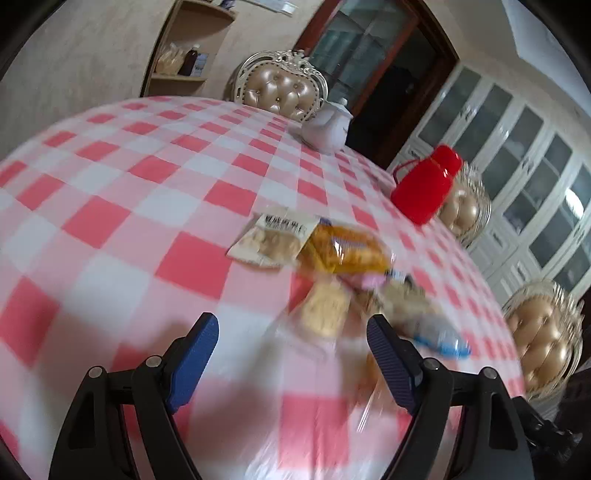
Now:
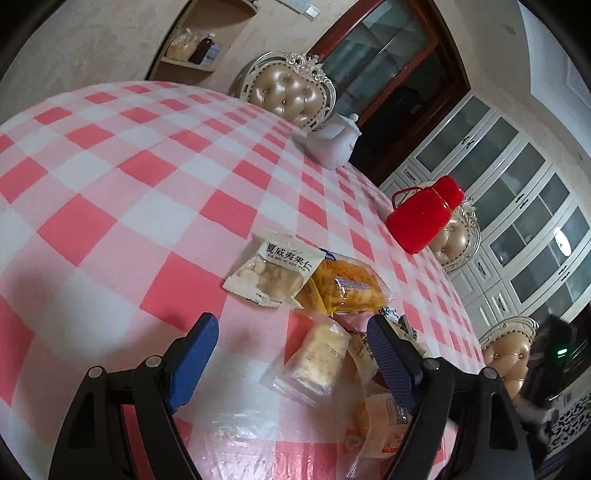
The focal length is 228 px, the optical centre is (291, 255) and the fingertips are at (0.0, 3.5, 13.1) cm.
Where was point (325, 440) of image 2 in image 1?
[334, 395]
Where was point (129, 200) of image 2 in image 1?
[140, 195]
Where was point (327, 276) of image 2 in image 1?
[323, 238]
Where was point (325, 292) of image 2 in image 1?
[322, 252]
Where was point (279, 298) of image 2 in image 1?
[278, 260]
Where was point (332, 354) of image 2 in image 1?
[334, 308]
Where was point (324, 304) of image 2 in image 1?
[323, 263]
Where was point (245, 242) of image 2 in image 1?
[246, 218]
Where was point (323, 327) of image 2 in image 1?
[324, 283]
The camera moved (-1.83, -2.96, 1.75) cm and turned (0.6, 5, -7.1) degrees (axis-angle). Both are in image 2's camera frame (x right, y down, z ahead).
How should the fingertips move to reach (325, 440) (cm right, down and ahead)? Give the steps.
Match in image 1: (334, 395)
Lens distortion: too large to triangulate
Depth by eye ~ 12.6 cm
Right of the camera ~ 2.5 cm
Down from the camera ~ 13.7 cm
Offset = (right, down, depth) - fingertips = (2.5, 13.7, 12.6) - (0.0, 3.5, 13.1) = (2.5, 10.2, -0.5) cm
Between the fingers? no
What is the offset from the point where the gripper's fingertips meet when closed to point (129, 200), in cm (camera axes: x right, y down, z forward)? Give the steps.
Match in image 1: (140, 195)
Lens distortion: too large to triangulate
Depth by eye ~ 15.8 cm
Right of the camera ~ -14.1 cm
Down from the camera ~ -4.8 cm
Offset = (right, down, depth) - fingertips = (-14.1, -4.8, 15.8) - (0.0, 3.5, 13.1) = (-14.1, -8.3, 2.7) cm
Between the fingers? no
